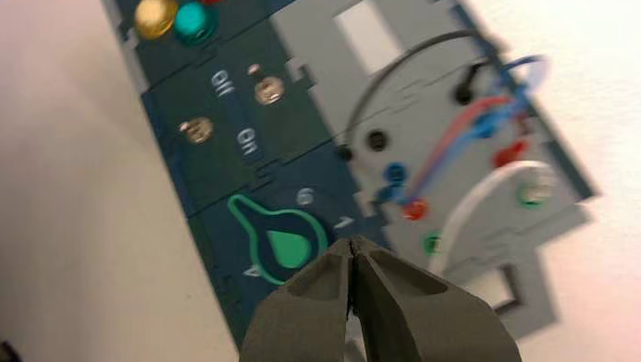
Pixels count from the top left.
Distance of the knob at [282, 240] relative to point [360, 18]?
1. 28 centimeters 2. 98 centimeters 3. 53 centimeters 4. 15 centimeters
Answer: 4. 15 centimeters
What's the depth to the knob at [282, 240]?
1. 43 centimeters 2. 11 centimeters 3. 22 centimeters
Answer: 3. 22 centimeters
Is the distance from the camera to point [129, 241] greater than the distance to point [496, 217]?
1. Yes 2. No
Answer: 1. Yes
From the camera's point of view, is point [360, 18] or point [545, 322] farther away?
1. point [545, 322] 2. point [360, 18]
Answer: 2. point [360, 18]
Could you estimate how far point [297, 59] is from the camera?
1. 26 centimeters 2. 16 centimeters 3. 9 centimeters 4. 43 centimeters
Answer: 1. 26 centimeters
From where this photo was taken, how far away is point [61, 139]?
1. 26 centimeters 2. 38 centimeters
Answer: 2. 38 centimeters
